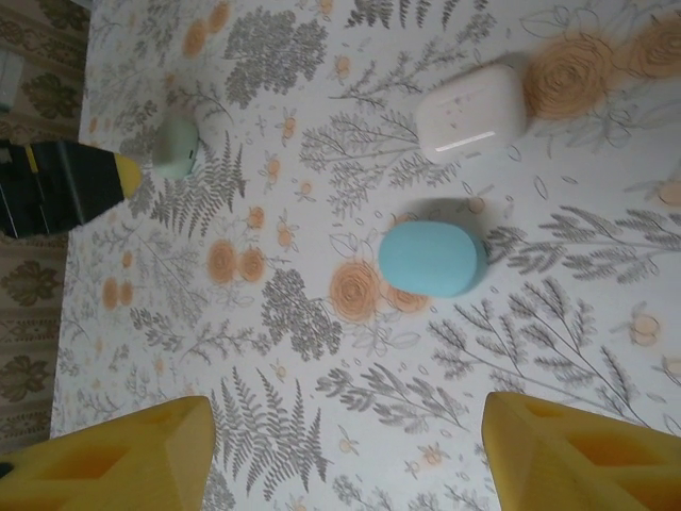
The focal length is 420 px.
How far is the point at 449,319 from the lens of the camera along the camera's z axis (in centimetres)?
24.1

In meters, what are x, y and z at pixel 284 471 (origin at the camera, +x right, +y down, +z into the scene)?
(-0.044, 0.161, 0.309)

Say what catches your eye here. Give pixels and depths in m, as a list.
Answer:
- white case [471,111]: 0.219 m
- blue case [431,259]: 0.222 m

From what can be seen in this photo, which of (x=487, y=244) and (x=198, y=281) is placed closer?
(x=487, y=244)

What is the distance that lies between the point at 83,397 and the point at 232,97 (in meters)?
0.422

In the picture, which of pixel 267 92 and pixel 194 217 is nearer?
pixel 267 92

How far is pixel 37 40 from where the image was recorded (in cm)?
60.8

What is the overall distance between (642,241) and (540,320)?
0.193 feet

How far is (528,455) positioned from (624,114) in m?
0.189

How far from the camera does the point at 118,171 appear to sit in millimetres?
321

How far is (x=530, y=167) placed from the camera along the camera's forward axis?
220 millimetres

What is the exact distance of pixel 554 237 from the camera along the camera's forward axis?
0.210m

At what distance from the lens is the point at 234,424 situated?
34.6 centimetres

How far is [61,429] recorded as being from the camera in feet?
1.835

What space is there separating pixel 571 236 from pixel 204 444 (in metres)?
0.191

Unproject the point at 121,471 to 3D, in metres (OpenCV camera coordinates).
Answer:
(-0.033, 0.032, 0.062)

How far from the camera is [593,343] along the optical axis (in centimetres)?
19.7

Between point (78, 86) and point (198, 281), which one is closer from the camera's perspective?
point (198, 281)
